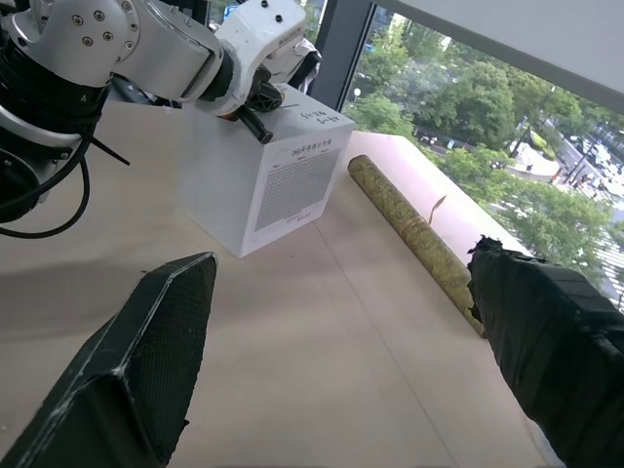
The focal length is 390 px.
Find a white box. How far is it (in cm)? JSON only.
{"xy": [250, 192], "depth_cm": 38.3}
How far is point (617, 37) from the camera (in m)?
0.494
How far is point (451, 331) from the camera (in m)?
0.427
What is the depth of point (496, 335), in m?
0.087
